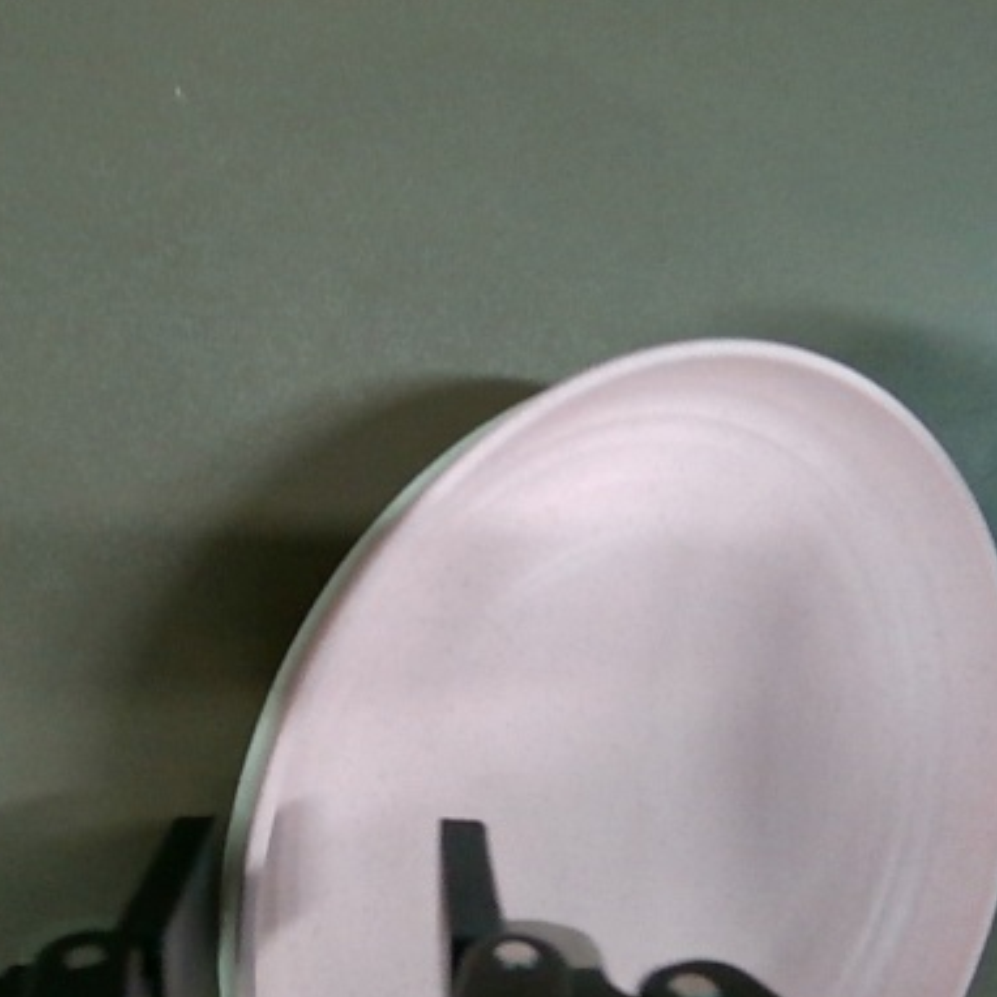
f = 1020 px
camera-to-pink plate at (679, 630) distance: 20.0 centimeters
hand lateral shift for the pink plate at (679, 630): right 6.8 centimeters
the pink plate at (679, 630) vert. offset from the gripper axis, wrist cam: up 4.0 centimeters
